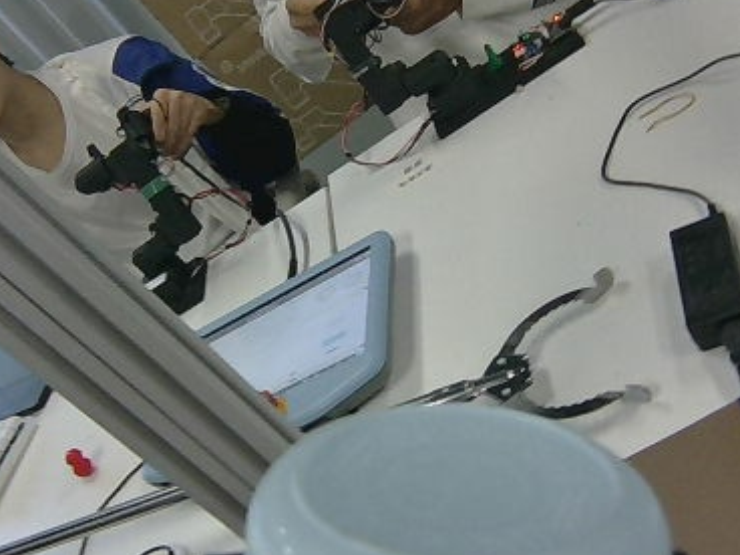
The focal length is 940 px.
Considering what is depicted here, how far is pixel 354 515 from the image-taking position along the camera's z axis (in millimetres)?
122

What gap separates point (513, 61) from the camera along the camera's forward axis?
3.589 feet

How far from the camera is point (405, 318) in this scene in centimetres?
90.9

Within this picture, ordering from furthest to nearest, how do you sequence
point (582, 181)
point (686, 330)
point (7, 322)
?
point (582, 181) → point (686, 330) → point (7, 322)

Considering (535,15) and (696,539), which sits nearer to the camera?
(696,539)

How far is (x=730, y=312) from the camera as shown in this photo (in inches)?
25.43

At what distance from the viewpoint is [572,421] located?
701 millimetres

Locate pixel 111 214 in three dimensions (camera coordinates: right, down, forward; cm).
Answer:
(-40.3, -9.9, 145.9)

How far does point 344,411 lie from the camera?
844 mm

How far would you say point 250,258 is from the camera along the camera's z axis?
117.3cm

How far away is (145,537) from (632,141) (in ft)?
1.964

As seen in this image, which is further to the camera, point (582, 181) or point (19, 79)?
point (19, 79)

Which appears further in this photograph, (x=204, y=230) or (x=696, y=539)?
(x=204, y=230)

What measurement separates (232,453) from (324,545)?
38.1cm

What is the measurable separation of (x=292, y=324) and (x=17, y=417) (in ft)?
1.533

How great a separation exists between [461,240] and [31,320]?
0.576 m

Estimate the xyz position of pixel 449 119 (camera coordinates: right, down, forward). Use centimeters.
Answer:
(9.4, -18.6, 109.8)

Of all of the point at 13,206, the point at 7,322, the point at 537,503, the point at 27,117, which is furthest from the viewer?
the point at 27,117

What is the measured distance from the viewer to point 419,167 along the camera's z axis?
108.6cm

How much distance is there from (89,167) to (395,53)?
0.455 m

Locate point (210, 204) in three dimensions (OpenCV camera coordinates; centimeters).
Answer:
(-21.7, -10.0, 126.8)

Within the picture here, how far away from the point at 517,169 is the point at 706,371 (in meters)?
0.363

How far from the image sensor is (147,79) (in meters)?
1.480
